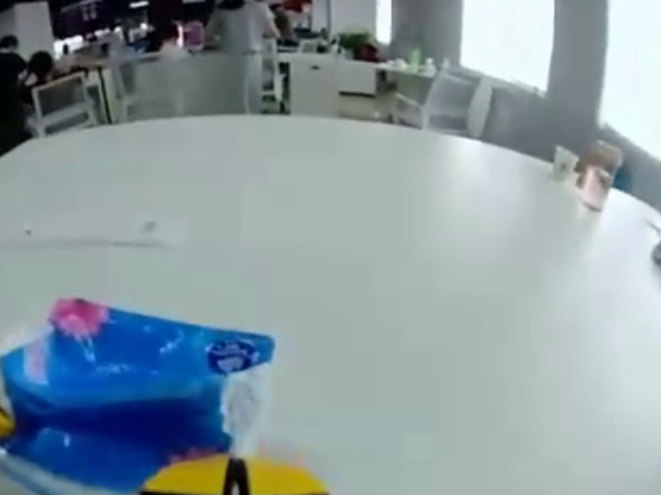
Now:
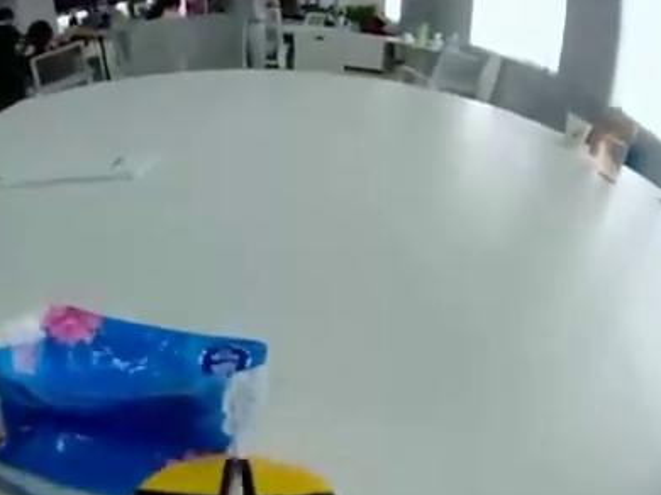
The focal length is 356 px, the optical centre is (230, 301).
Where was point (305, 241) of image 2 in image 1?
[317, 311]
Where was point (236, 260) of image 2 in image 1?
[260, 331]
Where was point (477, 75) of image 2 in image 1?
[469, 100]
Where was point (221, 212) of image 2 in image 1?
[243, 283]
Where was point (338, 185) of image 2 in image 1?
[342, 252]
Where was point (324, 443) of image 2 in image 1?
[338, 480]
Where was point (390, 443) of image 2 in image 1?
[387, 478]
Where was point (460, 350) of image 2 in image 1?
[443, 401]
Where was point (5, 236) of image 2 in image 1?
[42, 297]
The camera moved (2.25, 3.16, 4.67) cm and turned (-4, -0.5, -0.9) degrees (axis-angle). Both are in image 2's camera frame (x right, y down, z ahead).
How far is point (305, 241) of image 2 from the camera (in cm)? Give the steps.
Same point in image 1: (317, 311)
Lens distortion: small
With the camera's turn undone = (317, 311) rotated by (4, 0.5, 0.9) degrees = (320, 288)
Parallax in y = 288 - 241 = 47 px
Pixels from centre = 288 - 301 = -13 px
Depth = (focal length × move down - pixels from centre × move ahead) / parallax = (356 × 3.16 - (-13) × 4.67) / 47 = (1124.96 - (-60.71)) / 47 = 1185.67 / 47 = 25.2 cm
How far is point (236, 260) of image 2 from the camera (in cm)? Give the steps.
Same point in image 1: (260, 331)
Lens distortion: small
With the camera's turn undone = (260, 331) rotated by (4, 0.5, 0.9) degrees = (263, 307)
Parallax in y = 307 - 260 = 47 px
Pixels from centre = 307 - 301 = 6 px
Depth = (focal length × move down - pixels from centre × move ahead) / parallax = (356 × 3.16 - 6 × 4.67) / 47 = (1124.96 - 28.02) / 47 = 1096.94 / 47 = 23.3 cm
